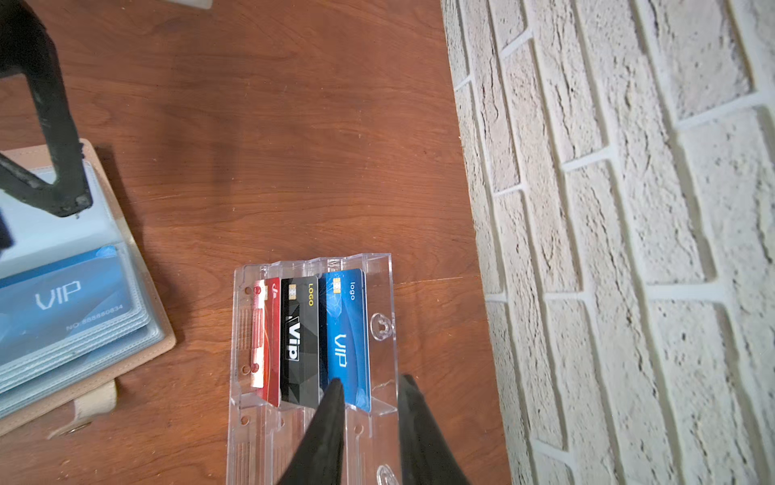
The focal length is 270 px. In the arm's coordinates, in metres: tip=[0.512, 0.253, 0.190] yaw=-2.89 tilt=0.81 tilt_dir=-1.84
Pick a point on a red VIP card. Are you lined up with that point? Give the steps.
Red VIP card: pixel (273, 336)
Where the gripper would land if it went straight down: (375, 393)
Error right in the picture ≈ -0.016 m
Error up in the picture ≈ 0.004 m
Picture right, in the arm's axes = (cos(yaw), sin(yaw)) = (cos(-2.89), sin(-2.89)) = (-0.969, -0.249)
Picture up, in the arm's axes = (-sin(yaw), cos(yaw)) = (0.249, -0.969)
Move = error right * picture right + error up * picture up = -0.016 * (-0.969, -0.249) + 0.004 * (0.249, -0.969) = (0.017, 0.000) m
Goal = tip + move = (0.512, 0.253) + (0.017, 0.000) = (0.529, 0.253) m
Distance to move = sqrt(0.017^2 + 0.000^2) = 0.017 m
Lined up (within 0.02 m)? 0.017 < 0.02, so yes
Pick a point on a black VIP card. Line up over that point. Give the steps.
Black VIP card: pixel (299, 336)
Where the gripper would land if it went straight down: (375, 393)
Error right in the picture ≈ -0.001 m
Error up in the picture ≈ 0.005 m
Picture right, in the arm's axes = (cos(yaw), sin(yaw)) = (cos(-2.89), sin(-2.89)) = (-0.969, -0.249)
Picture up, in the arm's axes = (-sin(yaw), cos(yaw)) = (0.249, -0.969)
Move = error right * picture right + error up * picture up = -0.001 * (-0.969, -0.249) + 0.005 * (0.249, -0.969) = (0.002, -0.005) m
Goal = tip + move = (0.512, 0.253) + (0.002, -0.005) = (0.514, 0.248) m
Distance to move = sqrt(0.002^2 + (-0.005)^2) = 0.005 m
Lined up to begin with (within 0.02 m)? 0.005 < 0.02, so yes
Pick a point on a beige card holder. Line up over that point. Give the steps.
Beige card holder: pixel (142, 336)
Where the gripper would land if it went straight down: (375, 393)
Error right in the picture ≈ -0.101 m
Error up in the picture ≈ 0.006 m
Picture right, in the arm's axes = (cos(yaw), sin(yaw)) = (cos(-2.89), sin(-2.89)) = (-0.969, -0.249)
Picture up, in the arm's axes = (-sin(yaw), cos(yaw)) = (0.249, -0.969)
Move = error right * picture right + error up * picture up = -0.101 * (-0.969, -0.249) + 0.006 * (0.249, -0.969) = (0.099, 0.019) m
Goal = tip + move = (0.512, 0.253) + (0.099, 0.019) = (0.611, 0.272) m
Distance to move = sqrt(0.099^2 + 0.019^2) = 0.101 m
Lined up to begin with (within 0.02 m)? 0.101 >= 0.02, so no
